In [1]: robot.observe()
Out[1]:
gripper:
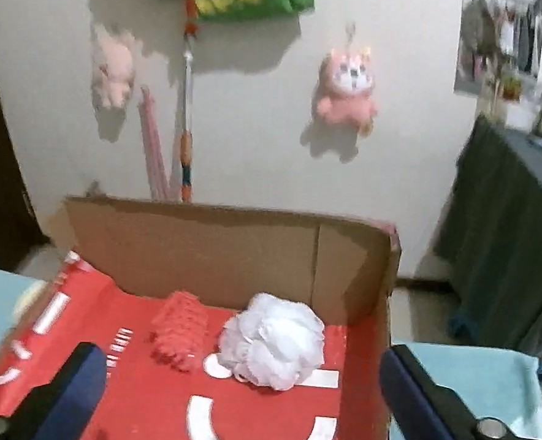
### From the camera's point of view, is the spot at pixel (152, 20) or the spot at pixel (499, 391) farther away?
The spot at pixel (152, 20) is the more distant one.

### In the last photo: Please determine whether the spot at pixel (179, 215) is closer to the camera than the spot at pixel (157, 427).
No.

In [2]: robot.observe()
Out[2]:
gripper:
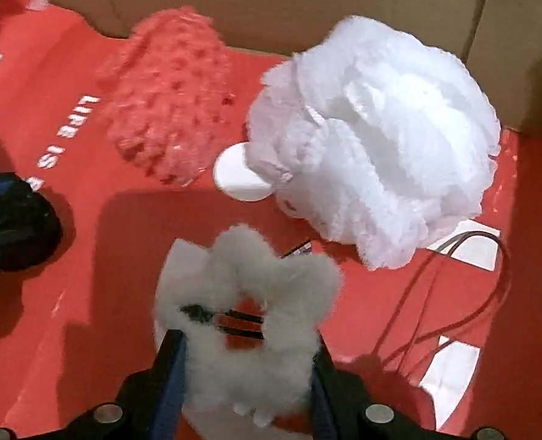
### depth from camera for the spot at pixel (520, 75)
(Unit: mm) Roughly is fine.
It's roughly 140 mm from the lens.

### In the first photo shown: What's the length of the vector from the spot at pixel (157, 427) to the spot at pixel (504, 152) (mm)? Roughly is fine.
Estimated: 974 mm.

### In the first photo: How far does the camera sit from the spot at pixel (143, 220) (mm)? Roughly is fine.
The depth is 376 mm.

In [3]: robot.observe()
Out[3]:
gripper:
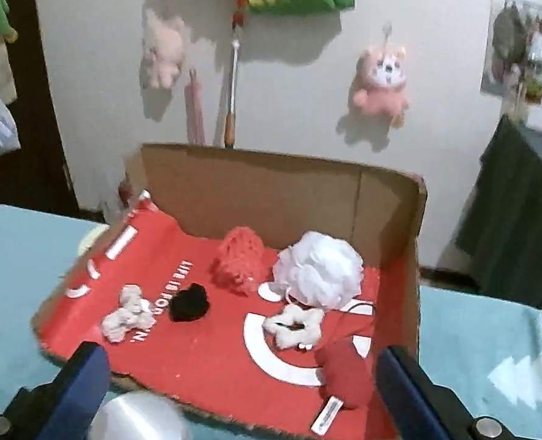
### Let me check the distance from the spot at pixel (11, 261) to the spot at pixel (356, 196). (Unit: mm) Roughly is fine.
502 mm

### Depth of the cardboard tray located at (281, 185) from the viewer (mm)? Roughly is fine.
I'd estimate 451 mm.

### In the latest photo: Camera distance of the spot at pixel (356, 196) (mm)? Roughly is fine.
Roughly 433 mm from the viewpoint.

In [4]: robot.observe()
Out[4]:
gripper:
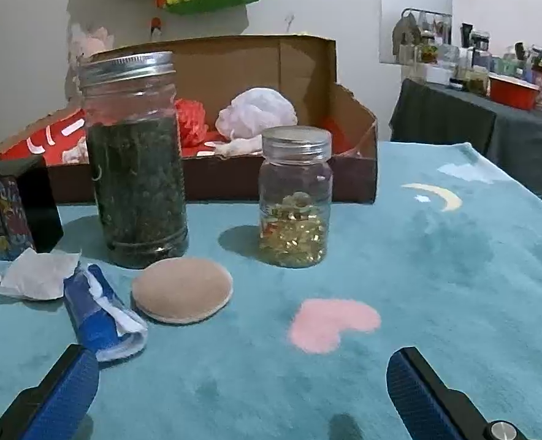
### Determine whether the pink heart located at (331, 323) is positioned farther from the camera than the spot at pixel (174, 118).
No.

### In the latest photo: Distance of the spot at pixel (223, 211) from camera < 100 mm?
No.

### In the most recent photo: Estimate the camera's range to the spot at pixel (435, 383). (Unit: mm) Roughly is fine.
Somewhere near 86 mm.

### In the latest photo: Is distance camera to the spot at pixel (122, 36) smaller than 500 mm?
No.

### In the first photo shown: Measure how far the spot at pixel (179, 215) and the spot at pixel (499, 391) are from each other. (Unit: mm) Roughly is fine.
Close to 389 mm.

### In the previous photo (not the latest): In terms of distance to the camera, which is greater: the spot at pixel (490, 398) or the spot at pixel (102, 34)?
The spot at pixel (102, 34) is farther.

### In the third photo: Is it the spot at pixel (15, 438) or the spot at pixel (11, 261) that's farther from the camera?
The spot at pixel (11, 261) is more distant.

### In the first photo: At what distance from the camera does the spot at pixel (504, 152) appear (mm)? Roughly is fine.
Close to 846 mm.

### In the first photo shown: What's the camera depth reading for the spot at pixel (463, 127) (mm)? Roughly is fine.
About 1079 mm from the camera.

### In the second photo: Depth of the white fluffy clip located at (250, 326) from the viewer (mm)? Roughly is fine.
I'd say 118 mm.

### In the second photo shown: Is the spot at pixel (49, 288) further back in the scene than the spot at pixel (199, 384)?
Yes.

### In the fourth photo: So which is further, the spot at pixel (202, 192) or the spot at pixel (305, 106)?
The more distant is the spot at pixel (305, 106).

